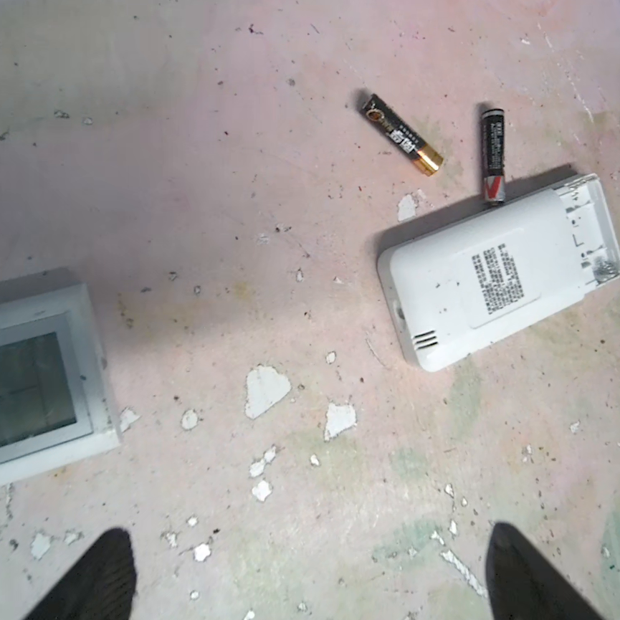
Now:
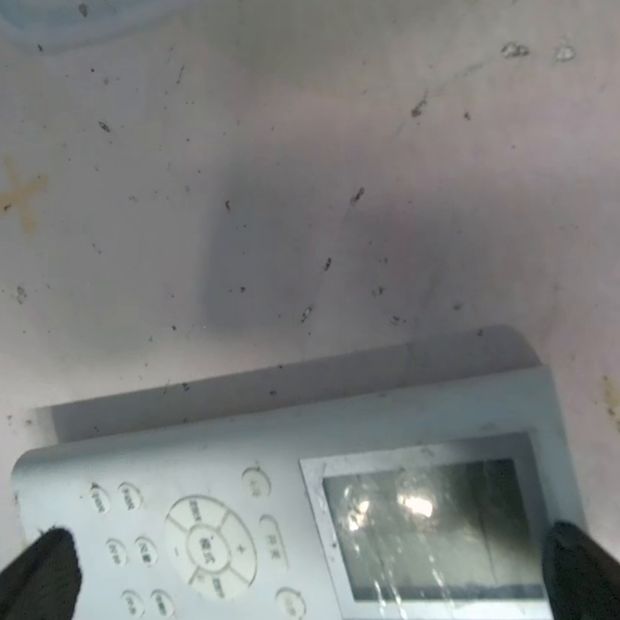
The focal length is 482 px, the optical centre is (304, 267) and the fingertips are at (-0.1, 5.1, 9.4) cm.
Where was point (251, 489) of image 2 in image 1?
out of view
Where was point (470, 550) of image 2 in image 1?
[29, 402]
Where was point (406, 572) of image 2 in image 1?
out of view
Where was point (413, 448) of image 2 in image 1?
out of view
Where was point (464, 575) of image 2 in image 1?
[24, 424]
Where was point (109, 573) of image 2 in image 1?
out of view
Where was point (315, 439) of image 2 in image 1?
out of view
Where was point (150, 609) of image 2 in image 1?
out of view
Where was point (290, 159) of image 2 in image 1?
out of view
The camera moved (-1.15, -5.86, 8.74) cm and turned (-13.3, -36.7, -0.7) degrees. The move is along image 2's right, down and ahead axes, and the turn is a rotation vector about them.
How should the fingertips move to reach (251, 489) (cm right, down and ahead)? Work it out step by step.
Same point in image 1: out of view, so can't triangulate
Estimated depth ≈ 12.0 cm
Right of the camera ≈ -1.3 cm
Down from the camera ≈ 5.1 cm
From the fingertips = (right, down, depth) − fingertips = (-1.3, 5.1, 12.0) − (-0.1, 5.1, 9.4) = (-1.2, 0.0, 2.6) cm
Is that point where the fingertips would close? no
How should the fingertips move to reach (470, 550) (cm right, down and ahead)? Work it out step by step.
Same point in image 1: (29, 402)
Lens distortion: small
With the camera's turn undone = (29, 402) rotated by (13.3, 36.7, 0.7) degrees = (367, 273)
Shift in y = 273 − 550 = -277 px
Pixels from centre = 273 − 267 = 6 px
Depth = (focal length × move down − pixels from centre × move ahead) ÷ shift = (482 × (-5.86) − 6 × 8.74) ÷ (-277) = (-2824.52 − 52.44) ÷ (-277) = -2876.96 ÷ (-277) = 10.4 cm
Right of the camera ≈ 3.6 cm
Down from the camera ≈ 5.7 cm
From the fingertips = (right, down, depth) − fingertips = (3.6, 5.7, 10.4) − (-0.1, 5.1, 9.4) = (3.7, 0.6, 1.0) cm
Is that point where the fingertips would close? maybe
